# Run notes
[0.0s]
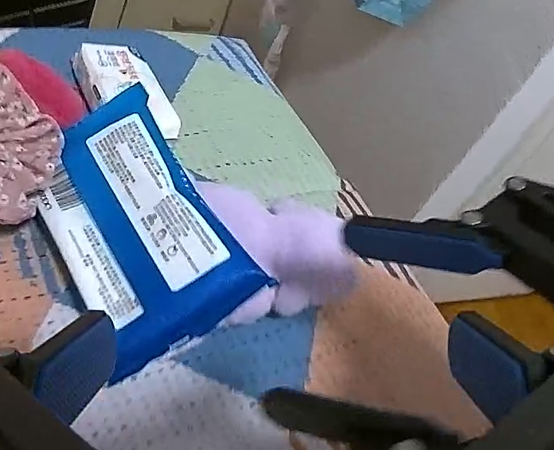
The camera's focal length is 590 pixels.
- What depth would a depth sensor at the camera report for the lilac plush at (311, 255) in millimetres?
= 286
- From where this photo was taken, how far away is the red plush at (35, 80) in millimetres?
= 267
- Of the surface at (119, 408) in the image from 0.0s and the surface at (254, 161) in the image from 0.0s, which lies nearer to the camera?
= surface at (119, 408) in the image from 0.0s
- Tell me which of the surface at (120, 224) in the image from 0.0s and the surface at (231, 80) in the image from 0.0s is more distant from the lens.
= surface at (231, 80) in the image from 0.0s
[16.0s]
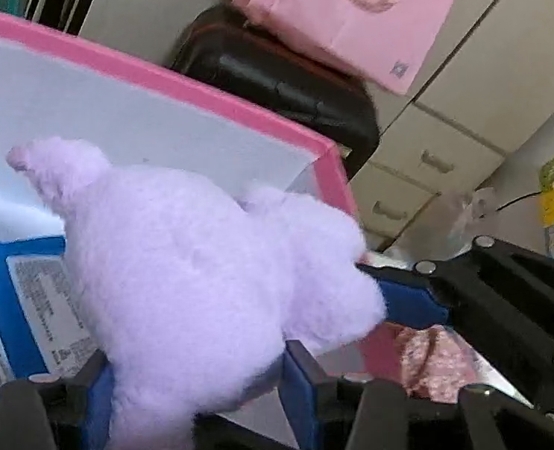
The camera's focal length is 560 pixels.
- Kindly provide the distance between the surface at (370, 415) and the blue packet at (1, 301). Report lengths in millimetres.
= 172
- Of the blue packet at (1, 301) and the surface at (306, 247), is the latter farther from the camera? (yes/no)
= no
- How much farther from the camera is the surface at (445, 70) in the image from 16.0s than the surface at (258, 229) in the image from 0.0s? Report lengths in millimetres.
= 797
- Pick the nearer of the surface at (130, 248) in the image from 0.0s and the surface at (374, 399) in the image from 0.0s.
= surface at (130, 248) in the image from 0.0s
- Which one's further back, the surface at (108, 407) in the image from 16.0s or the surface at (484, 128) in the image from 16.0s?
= surface at (484, 128) in the image from 16.0s
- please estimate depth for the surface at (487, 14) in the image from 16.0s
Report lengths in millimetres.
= 984
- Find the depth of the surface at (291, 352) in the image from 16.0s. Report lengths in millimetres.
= 135
